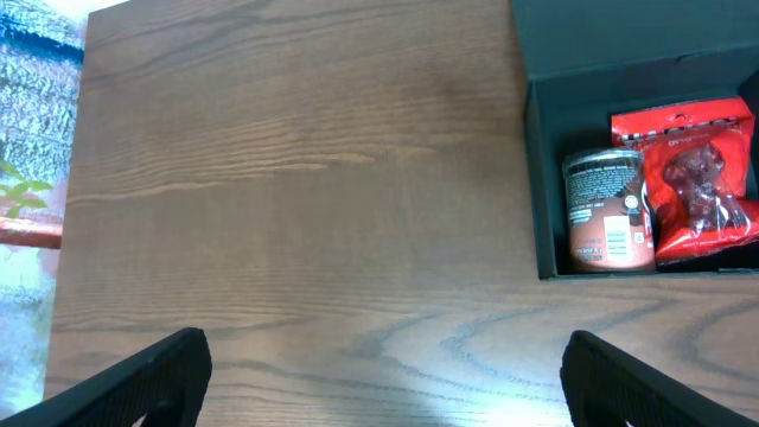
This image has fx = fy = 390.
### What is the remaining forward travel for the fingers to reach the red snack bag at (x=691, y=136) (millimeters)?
About 262 millimeters along the axis.

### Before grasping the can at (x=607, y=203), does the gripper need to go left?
no

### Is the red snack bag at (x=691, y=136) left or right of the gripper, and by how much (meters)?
0.274 meters right to line up with the red snack bag at (x=691, y=136).

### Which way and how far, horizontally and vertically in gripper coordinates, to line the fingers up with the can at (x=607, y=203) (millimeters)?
Aligning the claw with the can at (x=607, y=203) in the gripper's own frame takes 188 millimeters right and 61 millimeters down.

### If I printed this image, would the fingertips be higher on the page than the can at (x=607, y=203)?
No.

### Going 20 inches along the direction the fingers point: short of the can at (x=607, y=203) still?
no

